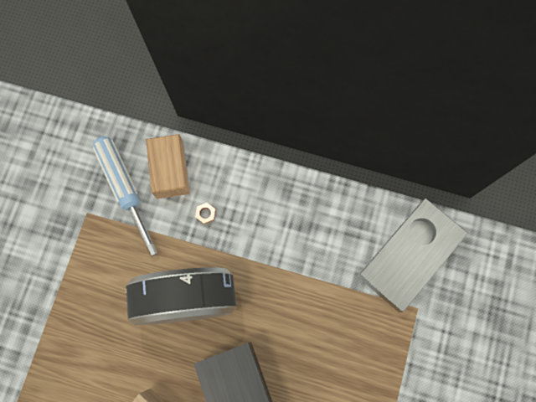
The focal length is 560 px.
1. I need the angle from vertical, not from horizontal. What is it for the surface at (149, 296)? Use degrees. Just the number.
66
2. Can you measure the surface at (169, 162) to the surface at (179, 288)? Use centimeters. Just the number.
13
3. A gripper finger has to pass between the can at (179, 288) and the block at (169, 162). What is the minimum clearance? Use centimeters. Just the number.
8
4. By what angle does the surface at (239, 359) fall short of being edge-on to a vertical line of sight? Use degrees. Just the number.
90
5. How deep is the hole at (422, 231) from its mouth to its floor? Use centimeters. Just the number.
1
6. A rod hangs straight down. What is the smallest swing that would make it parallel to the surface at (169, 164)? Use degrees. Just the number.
90
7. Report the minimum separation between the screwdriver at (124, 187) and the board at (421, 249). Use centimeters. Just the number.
18
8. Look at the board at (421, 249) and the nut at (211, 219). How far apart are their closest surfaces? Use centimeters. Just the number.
14
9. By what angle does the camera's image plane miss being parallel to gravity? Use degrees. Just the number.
77
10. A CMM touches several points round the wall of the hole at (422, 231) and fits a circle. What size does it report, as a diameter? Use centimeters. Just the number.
2
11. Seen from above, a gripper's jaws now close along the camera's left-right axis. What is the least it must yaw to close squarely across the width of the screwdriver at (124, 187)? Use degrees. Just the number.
24
